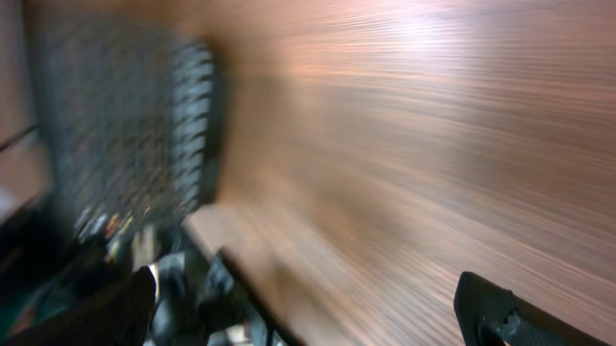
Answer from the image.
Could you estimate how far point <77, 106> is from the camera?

17.0 in.

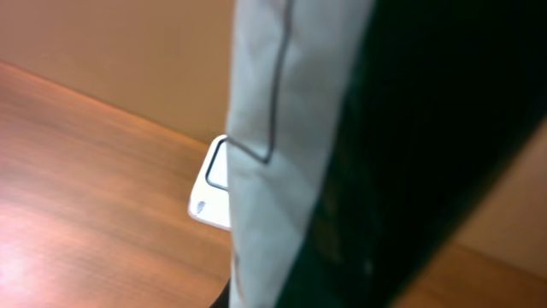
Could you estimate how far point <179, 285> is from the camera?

14.4 in.

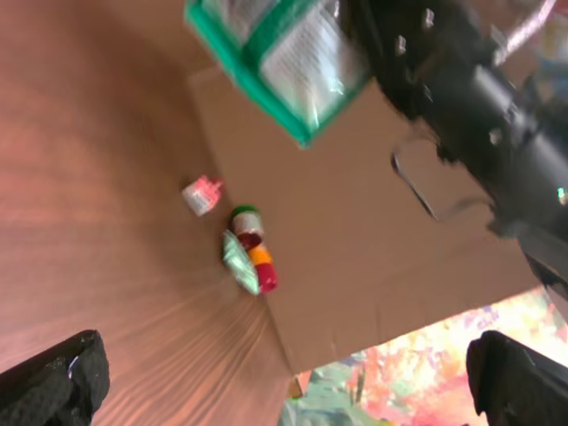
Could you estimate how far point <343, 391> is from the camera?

94.0 in.

